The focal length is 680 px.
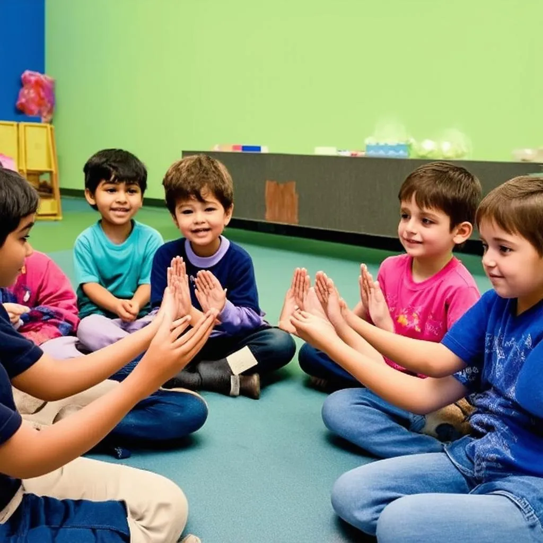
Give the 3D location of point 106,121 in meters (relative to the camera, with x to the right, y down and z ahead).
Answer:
(-1.48, -1.35, 6.13)

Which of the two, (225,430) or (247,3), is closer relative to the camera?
(225,430)

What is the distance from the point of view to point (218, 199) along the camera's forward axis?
1897 millimetres

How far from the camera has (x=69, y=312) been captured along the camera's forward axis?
194 cm

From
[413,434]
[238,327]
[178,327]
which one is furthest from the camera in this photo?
[238,327]

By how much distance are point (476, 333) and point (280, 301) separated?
5.43ft

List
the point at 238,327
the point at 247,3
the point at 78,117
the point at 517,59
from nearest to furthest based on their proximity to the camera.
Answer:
the point at 238,327 < the point at 517,59 < the point at 247,3 < the point at 78,117

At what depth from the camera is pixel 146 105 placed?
19.0 ft

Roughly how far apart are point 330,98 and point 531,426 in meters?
3.65

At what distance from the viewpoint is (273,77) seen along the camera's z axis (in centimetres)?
475

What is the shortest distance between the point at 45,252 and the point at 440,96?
239 cm

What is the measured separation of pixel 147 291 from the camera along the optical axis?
2.11 meters

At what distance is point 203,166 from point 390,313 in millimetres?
660

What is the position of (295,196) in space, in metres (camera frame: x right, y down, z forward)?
(0.14, -0.44, 4.07)

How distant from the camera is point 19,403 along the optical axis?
1481 millimetres

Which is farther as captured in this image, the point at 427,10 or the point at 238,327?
the point at 427,10

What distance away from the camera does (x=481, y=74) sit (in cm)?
377

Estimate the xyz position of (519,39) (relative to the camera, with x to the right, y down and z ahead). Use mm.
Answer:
(1315, -1231, 3619)

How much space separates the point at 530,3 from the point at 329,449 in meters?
2.96

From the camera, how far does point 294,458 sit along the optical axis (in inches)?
58.3

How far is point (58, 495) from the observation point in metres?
1.08

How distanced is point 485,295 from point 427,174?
53 cm

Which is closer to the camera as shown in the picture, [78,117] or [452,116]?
[452,116]
